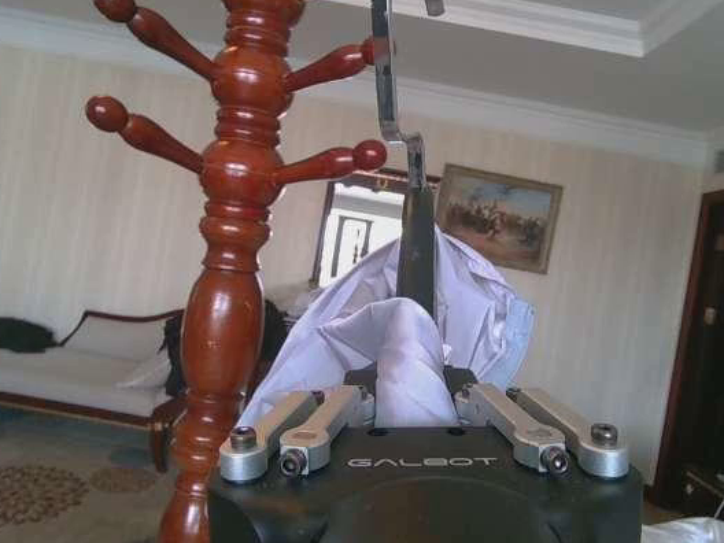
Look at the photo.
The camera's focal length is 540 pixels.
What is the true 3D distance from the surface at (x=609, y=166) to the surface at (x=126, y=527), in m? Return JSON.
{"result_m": 3.5}
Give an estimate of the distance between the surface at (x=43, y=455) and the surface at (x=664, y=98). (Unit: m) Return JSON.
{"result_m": 4.0}
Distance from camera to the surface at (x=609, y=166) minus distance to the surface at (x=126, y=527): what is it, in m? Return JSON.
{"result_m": 1.3}
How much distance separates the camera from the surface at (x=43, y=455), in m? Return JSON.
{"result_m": 2.9}
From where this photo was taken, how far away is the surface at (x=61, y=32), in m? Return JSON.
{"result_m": 3.6}
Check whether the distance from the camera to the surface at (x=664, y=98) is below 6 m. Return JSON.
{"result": true}
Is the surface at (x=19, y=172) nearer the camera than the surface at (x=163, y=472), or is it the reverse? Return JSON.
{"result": "surface at (x=163, y=472)"}
